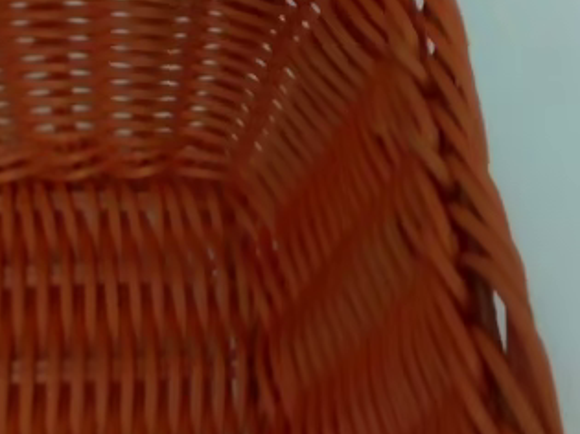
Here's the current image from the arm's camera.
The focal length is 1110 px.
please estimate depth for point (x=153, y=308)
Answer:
approximately 28.4 cm
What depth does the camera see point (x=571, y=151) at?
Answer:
approximately 35.1 cm
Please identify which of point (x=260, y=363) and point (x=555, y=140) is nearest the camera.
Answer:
point (x=260, y=363)
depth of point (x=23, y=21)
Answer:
approximately 25.3 cm
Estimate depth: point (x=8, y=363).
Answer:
approximately 26.8 cm
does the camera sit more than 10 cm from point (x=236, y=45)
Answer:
yes
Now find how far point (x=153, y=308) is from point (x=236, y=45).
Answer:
approximately 7.0 cm
